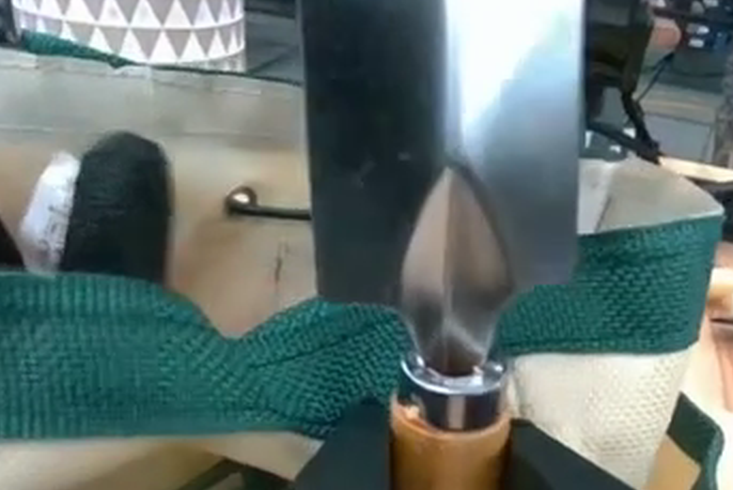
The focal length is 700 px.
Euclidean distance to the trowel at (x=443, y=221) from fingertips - 5 centimeters.
